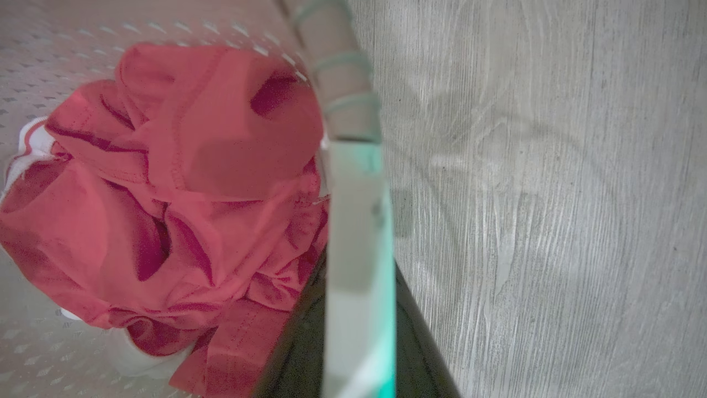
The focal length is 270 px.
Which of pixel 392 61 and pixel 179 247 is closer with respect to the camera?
pixel 179 247

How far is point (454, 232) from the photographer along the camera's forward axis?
254 millimetres

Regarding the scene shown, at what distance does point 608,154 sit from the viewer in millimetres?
218

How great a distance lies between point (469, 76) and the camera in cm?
23.7

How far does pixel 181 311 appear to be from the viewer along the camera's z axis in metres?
0.177

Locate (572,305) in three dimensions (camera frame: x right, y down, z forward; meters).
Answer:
(0.201, 0.097, 0.237)

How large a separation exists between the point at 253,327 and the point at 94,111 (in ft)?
0.543

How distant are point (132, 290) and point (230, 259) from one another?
6.2 centimetres

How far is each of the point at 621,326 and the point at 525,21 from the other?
28.1cm

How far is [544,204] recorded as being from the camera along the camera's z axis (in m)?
0.234

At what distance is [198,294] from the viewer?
175mm

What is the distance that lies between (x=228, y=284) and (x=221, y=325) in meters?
0.027

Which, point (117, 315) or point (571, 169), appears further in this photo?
point (571, 169)

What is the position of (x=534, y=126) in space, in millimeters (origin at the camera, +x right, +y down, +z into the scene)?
(160, -62, 230)

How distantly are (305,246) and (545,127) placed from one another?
224 millimetres

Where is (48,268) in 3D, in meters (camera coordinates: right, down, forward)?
(-0.205, 0.048, 0.173)

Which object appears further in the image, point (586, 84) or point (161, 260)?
point (586, 84)

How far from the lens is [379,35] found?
0.822ft

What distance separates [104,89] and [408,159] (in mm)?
230

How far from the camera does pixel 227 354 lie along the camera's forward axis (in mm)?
167

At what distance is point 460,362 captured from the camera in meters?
0.262
